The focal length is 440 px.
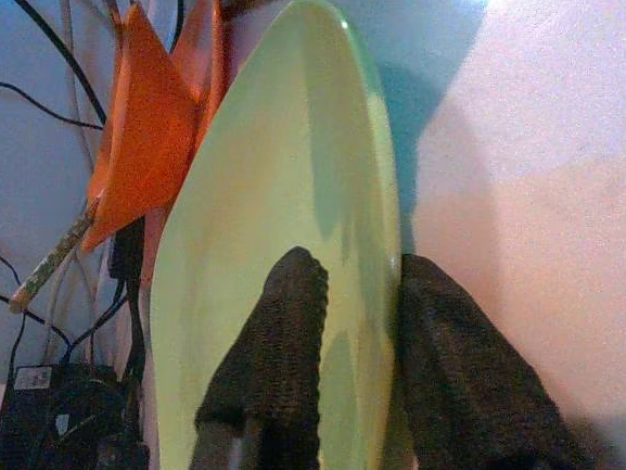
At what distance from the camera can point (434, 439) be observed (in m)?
0.066

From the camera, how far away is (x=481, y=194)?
0.099 metres

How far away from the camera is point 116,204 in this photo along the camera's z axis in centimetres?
29.0

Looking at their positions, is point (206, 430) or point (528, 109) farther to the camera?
point (528, 109)

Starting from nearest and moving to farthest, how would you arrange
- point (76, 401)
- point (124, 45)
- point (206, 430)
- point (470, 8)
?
point (206, 430) → point (470, 8) → point (124, 45) → point (76, 401)

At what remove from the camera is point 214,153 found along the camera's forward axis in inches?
9.35

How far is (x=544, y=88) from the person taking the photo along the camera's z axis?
9.2 cm

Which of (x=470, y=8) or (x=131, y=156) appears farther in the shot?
(x=131, y=156)

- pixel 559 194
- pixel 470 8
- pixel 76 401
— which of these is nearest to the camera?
pixel 559 194

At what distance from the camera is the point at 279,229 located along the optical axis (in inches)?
6.97

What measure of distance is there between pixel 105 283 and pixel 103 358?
0.093 meters

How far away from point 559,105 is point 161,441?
240 millimetres

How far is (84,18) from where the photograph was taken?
17.17 inches

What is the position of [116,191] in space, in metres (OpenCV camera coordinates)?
(-0.127, -0.027, 0.284)

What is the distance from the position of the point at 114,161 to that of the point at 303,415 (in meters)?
0.254

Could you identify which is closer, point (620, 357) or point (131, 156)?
point (620, 357)

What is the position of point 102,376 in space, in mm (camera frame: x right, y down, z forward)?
(-239, 161, 495)

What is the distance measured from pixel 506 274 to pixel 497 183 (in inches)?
0.81

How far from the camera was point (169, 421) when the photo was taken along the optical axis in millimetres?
237

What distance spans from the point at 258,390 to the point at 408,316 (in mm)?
32

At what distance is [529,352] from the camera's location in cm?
8.2

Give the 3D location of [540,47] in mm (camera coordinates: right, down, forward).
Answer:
(50, -41, 94)
